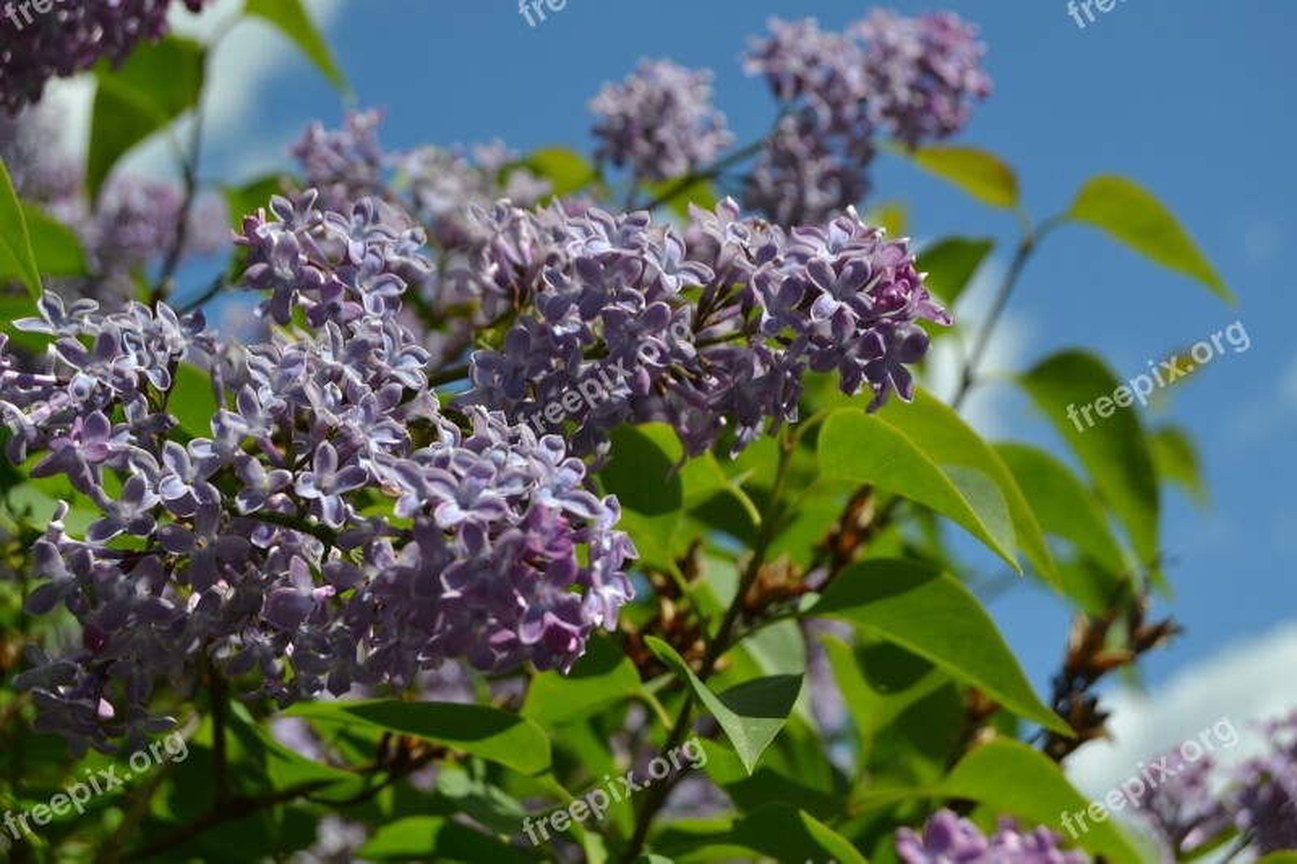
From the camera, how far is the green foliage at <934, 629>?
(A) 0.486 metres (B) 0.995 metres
(A) 0.486 metres
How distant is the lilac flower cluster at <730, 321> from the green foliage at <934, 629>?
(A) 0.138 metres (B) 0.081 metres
(B) 0.081 metres
